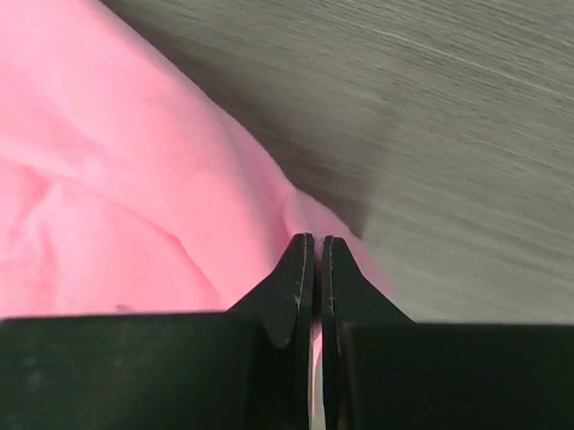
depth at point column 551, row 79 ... 23.9 cm
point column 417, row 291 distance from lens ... 26.5 cm
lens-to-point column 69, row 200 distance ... 26.5 cm
